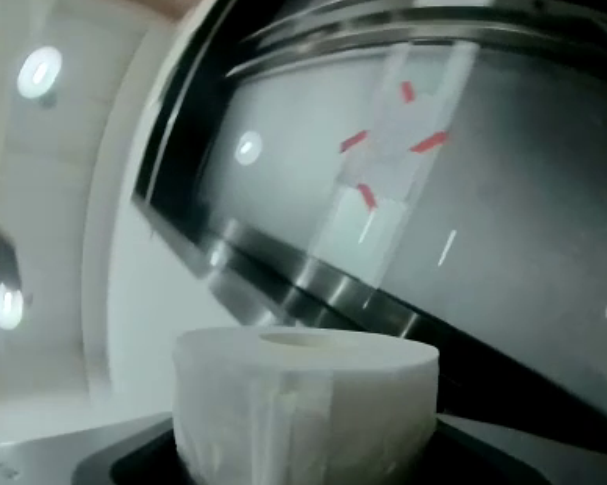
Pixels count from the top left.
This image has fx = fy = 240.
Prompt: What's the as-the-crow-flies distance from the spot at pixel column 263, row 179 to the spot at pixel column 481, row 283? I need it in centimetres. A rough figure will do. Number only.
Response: 80

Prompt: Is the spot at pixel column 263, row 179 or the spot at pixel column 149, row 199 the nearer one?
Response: spot at pixel column 263, row 179

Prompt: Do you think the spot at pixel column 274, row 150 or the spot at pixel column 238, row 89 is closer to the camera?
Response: spot at pixel column 274, row 150

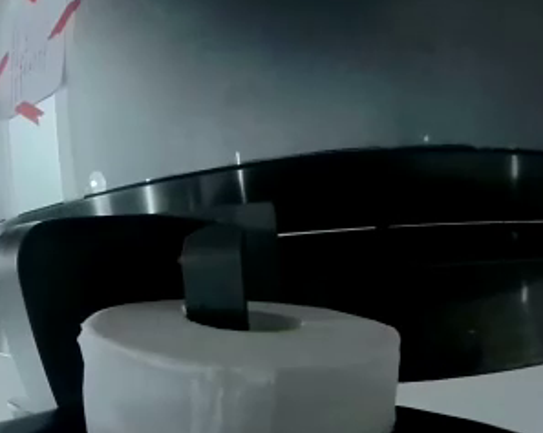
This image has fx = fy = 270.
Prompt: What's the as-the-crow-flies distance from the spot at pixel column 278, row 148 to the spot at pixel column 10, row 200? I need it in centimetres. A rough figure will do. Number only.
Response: 56

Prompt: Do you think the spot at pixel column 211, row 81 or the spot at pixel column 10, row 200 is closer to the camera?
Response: spot at pixel column 211, row 81

